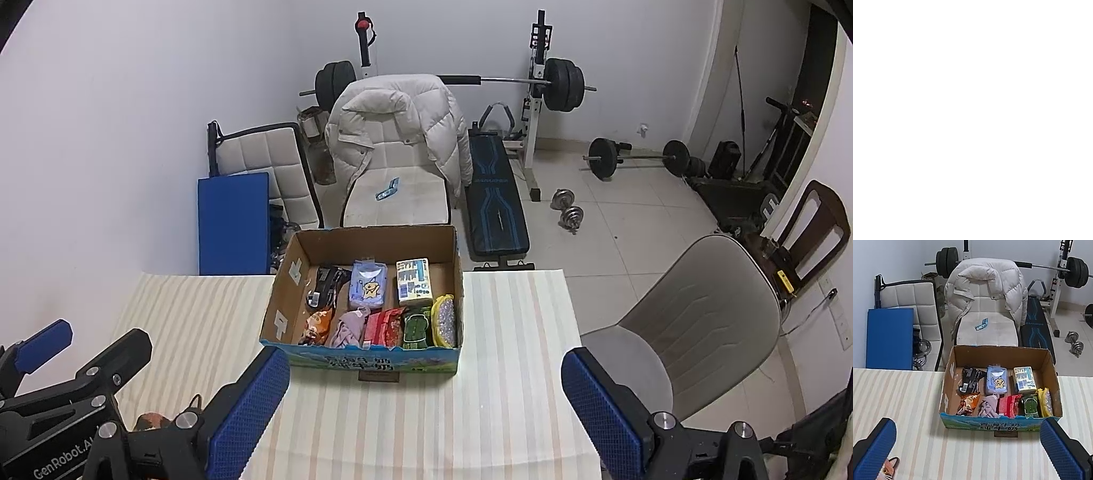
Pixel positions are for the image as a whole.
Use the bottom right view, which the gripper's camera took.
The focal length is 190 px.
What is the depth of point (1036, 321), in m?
2.00
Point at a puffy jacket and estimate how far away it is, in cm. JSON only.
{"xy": [1012, 286], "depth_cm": 143.8}
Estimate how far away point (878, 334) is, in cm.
104.1
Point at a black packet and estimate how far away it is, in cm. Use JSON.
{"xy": [970, 378], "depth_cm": 68.1}
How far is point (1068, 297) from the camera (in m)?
2.31
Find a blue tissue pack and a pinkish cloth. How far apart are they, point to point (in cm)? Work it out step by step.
Blue tissue pack: pixel (997, 383), depth ≈ 65.2 cm
Pinkish cloth: pixel (988, 406), depth ≈ 59.9 cm
Difference in the image plane ≈ 7.9 cm
Depth difference = 65.2 - 59.9 = 5.3 cm
Total distance = √(difference in the image plane² + depth difference²) = √(7.9² + 5.3²) = 9.5 cm
